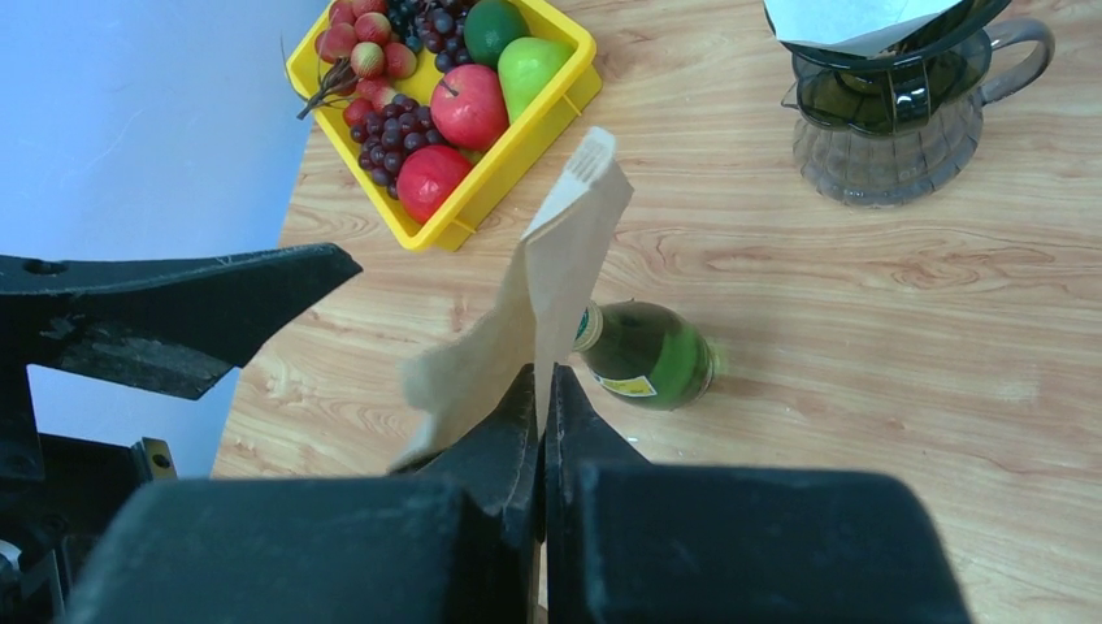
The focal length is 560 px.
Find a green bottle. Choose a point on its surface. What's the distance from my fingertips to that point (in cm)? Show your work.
Where the fingertips would meet: at (523, 376), depth: about 14.9 cm
Green bottle: at (645, 351), depth: about 31.2 cm
Ahead = object depth - fingertip depth = 31.2 - 14.9 = 16.3 cm
Right of the fingertips: about 6.2 cm
Down from the fingertips: about 0.6 cm
Straight-line distance = sqrt(ahead^2 + right^2 + down^2) = sqrt(16.3^2 + 6.2^2 + 0.6^2) = 17.4 cm
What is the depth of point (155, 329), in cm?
16.7
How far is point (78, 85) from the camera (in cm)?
56.7
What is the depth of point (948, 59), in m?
0.271
